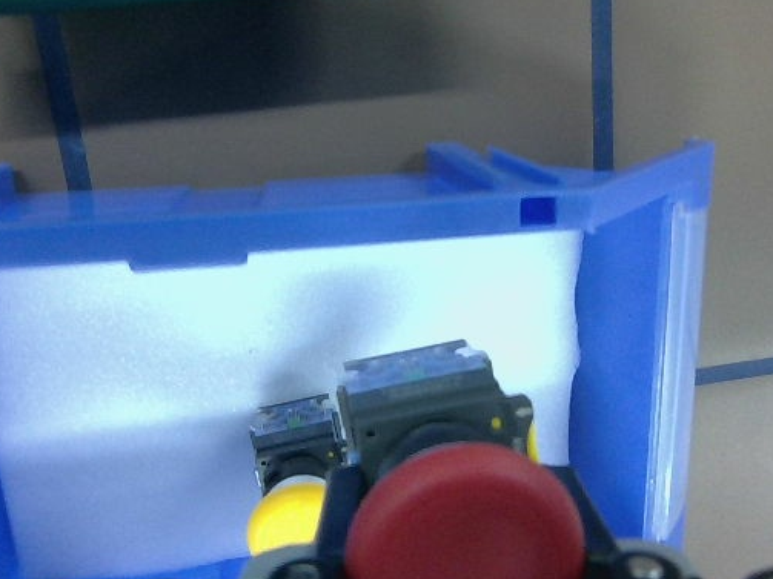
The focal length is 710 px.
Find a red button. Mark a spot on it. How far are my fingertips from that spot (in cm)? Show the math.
Where the fingertips would meet: at (450, 509), depth ≈ 16.0 cm
Red button: at (463, 519), depth ≈ 12.1 cm
Forward = object depth - fingertip depth = 12.1 - 16.0 = -3.9 cm
Right of the fingertips ≈ -0.1 cm
Down from the fingertips ≈ -1.2 cm
Straight-line distance = √(forward² + right² + down²) = √((-3.9)² + (-0.1)² + (-1.2)²) = 4.1 cm
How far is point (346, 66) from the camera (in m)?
0.311
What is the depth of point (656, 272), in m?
0.280
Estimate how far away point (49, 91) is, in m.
0.296
